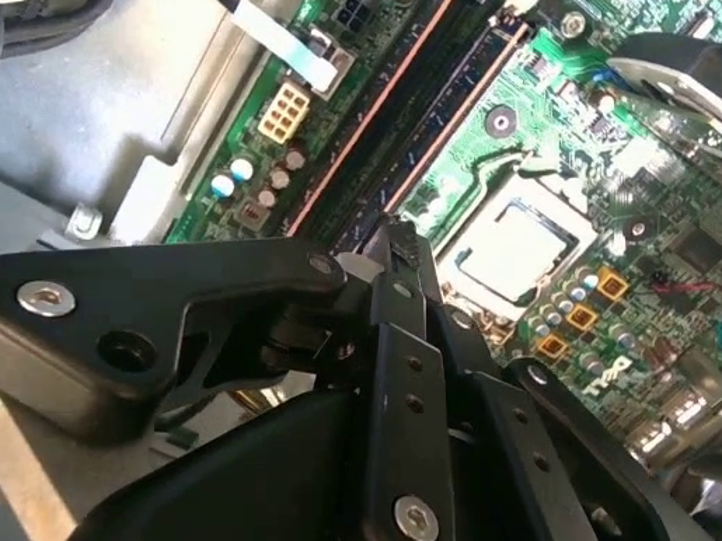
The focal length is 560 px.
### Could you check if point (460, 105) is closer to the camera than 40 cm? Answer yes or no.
yes

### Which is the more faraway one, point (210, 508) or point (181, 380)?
point (181, 380)

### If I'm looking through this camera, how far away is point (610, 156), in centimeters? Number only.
20.9

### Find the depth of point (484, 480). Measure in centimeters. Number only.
8.3

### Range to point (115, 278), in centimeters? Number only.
8.0

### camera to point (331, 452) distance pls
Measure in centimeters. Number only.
7.6

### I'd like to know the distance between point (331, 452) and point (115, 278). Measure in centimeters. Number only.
3.9

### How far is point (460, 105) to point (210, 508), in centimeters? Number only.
15.4

